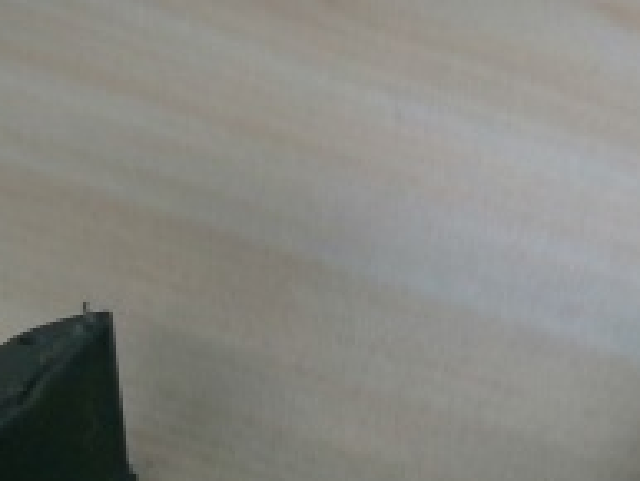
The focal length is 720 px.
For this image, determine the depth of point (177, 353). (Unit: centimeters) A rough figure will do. 11 centimetres
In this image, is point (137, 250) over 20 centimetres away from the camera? no
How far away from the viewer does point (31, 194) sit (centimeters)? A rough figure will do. 13 centimetres
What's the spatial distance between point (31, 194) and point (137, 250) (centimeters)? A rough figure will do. 2 centimetres
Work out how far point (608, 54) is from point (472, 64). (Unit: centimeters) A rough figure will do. 3 centimetres
